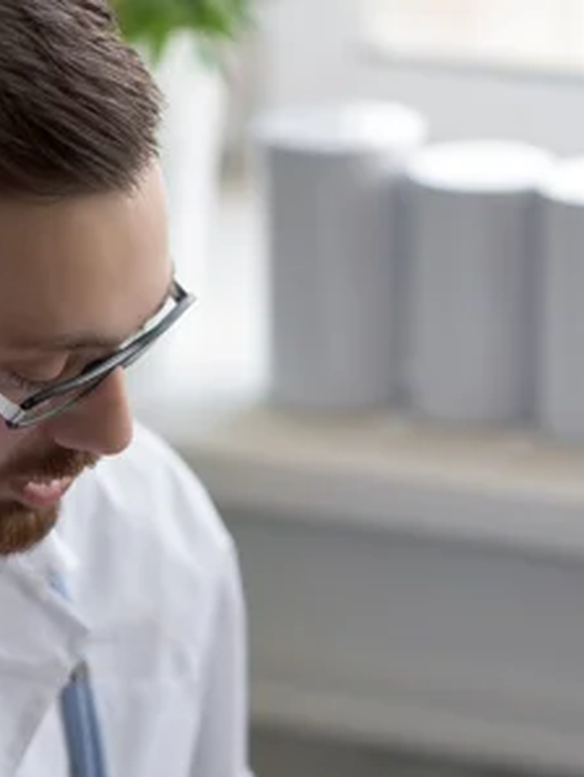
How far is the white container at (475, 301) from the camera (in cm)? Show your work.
Edge pixels: (481, 140), (457, 424)
Real size ≈ 16.9 cm
Size in pixels = √((481 − 457)² + (424 − 140)²) = 285 px
Focal length ≈ 3720 px
Distance from the camera = focal length × real size ÷ size in pixels = 3720 × 16.9 ÷ 285 = 220.6 cm
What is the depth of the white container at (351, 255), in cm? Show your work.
Edge pixels: (341, 103), (341, 411)
Real size ≈ 18.5 cm
Size in pixels = 411 − 103 = 308 px
Distance from the camera = focal length × real size ÷ size in pixels = 3720 × 18.5 ÷ 308 = 223.4 cm
